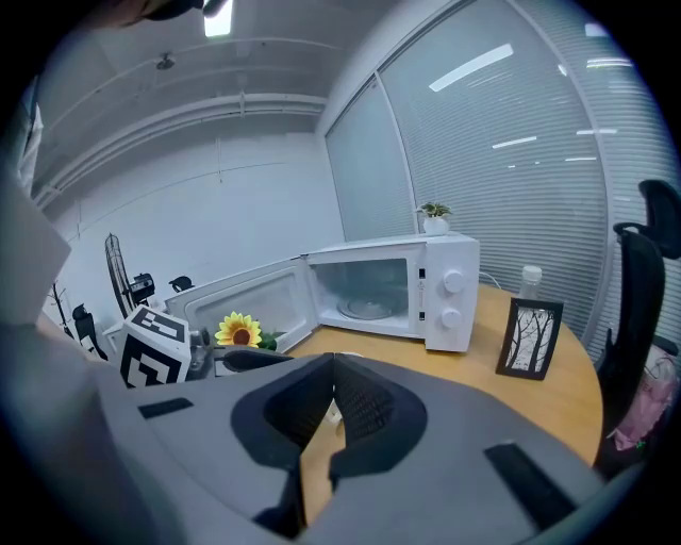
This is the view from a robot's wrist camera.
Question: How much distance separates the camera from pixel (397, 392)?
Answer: Around 2.3in.

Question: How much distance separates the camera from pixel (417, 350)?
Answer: Around 13.6in.

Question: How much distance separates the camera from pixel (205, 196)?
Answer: Around 56.6in.

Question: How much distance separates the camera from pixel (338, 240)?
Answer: Around 81.7in.

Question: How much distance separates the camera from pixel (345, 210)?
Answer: Around 72.0in.

